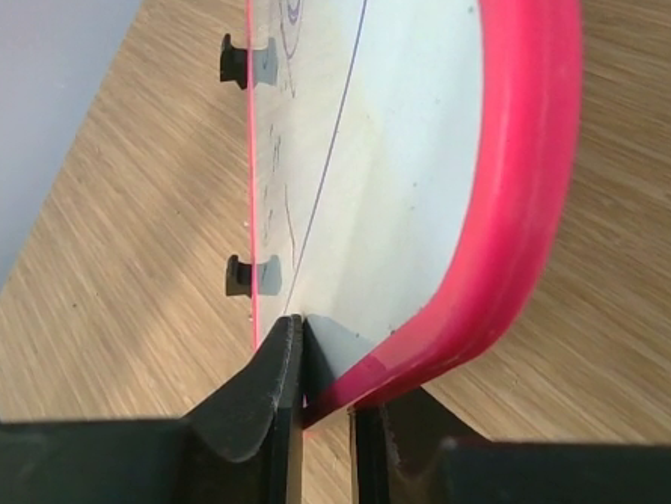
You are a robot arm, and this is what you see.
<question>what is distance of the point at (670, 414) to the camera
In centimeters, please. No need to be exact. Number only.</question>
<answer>20</answer>
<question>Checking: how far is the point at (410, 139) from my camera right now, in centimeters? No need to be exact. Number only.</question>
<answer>9</answer>
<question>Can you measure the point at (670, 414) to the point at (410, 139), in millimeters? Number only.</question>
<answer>171</answer>
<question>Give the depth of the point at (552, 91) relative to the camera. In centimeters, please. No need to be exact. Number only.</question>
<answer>5</answer>
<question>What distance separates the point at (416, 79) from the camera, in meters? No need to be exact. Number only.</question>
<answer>0.09</answer>
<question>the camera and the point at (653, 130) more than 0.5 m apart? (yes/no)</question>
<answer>No.</answer>
